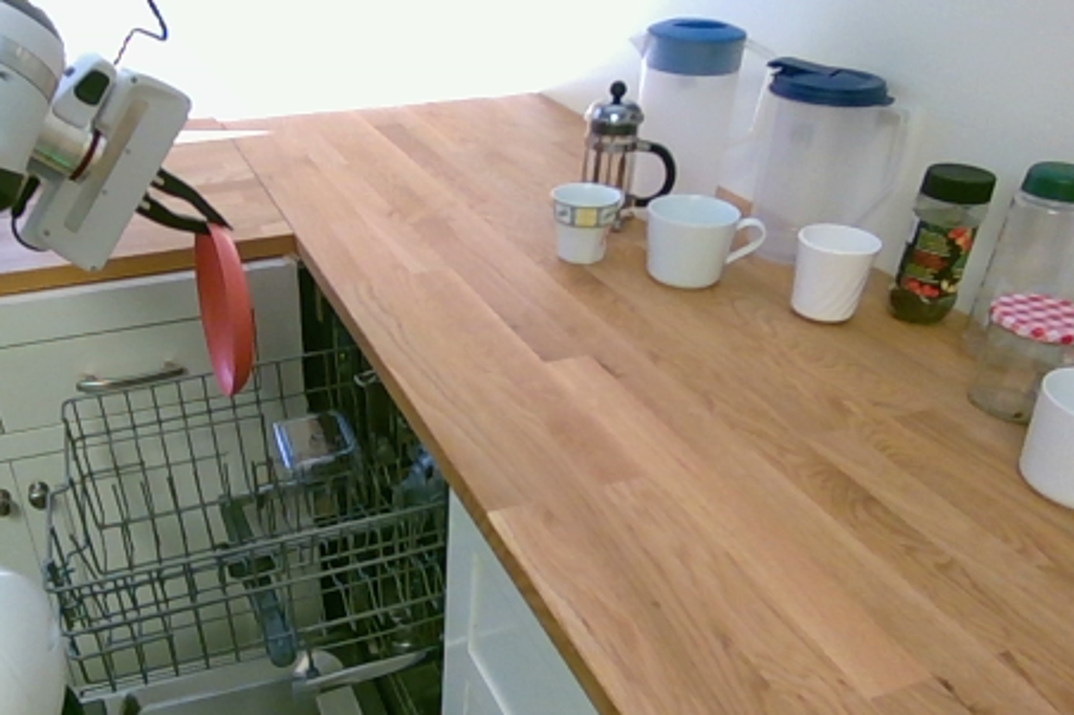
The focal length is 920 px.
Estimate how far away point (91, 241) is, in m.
0.902
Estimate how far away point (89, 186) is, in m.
0.880
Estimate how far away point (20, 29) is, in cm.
70.6
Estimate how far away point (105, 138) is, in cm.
86.5
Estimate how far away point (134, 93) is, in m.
0.857
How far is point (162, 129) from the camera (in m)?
0.885
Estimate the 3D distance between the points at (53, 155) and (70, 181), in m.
0.042
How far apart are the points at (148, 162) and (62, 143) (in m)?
0.089
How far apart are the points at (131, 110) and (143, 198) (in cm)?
8.6
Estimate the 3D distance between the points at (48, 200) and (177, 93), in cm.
15.8
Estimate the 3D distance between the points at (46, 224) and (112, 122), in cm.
11.6
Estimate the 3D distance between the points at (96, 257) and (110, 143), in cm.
11.2
